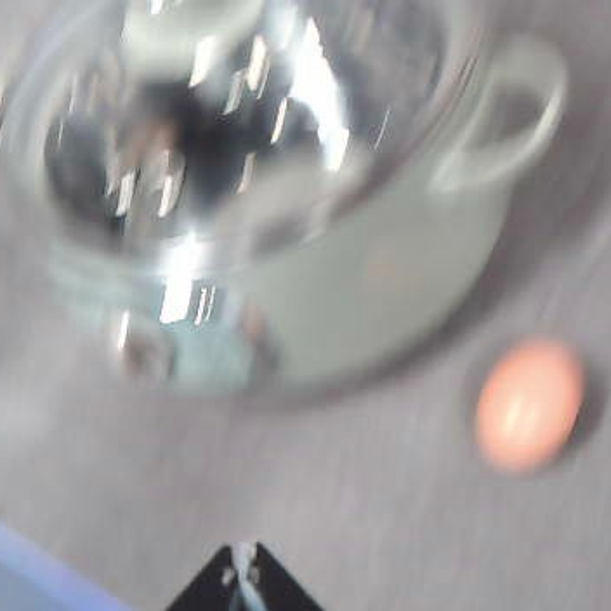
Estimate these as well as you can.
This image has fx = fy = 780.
Prompt: Where's the egg located at 530,403 relative to the claw, left or right?
Response: Right, judging by the image.

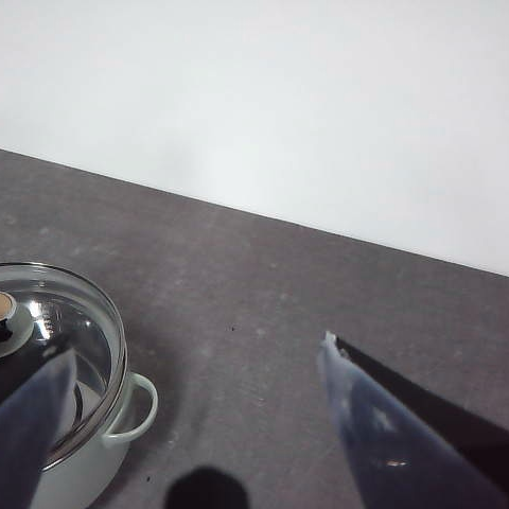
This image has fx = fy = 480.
Prompt: Where's the lid located at 69,313 relative to the claw, left or right?
Response: Left, judging by the image.

